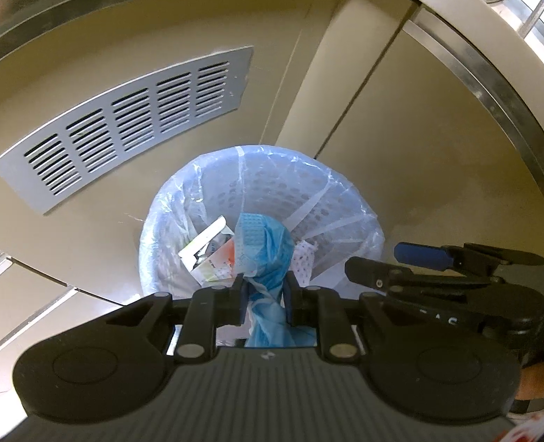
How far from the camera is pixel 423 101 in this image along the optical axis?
0.200 m

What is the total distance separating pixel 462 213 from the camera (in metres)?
0.227

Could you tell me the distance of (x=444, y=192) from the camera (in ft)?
0.770

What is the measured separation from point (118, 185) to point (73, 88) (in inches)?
4.94

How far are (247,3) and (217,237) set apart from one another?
243 millimetres

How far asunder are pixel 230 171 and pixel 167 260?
113mm

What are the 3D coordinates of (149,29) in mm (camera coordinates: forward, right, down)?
(113, -75, -116)

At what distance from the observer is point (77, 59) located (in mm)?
93

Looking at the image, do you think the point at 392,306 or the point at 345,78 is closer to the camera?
the point at 392,306

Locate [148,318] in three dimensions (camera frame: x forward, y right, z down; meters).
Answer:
(0.074, -0.040, 0.032)

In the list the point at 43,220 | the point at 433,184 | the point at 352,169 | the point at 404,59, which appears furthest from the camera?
the point at 352,169

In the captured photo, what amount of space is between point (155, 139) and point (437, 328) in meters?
0.237

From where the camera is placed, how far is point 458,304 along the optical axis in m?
0.090

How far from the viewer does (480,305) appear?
86 mm

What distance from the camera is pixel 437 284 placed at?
0.362ft

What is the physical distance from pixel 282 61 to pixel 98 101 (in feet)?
0.612

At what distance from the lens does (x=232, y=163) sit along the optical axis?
0.264 m

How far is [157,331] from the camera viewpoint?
73mm

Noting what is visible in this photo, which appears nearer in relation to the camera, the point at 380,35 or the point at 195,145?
the point at 380,35

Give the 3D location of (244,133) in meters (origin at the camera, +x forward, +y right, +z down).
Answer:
(0.316, -0.035, -0.111)

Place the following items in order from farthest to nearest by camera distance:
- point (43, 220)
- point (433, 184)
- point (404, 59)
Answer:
point (433, 184), point (404, 59), point (43, 220)

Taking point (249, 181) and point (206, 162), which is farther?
point (249, 181)

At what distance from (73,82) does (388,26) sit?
263mm
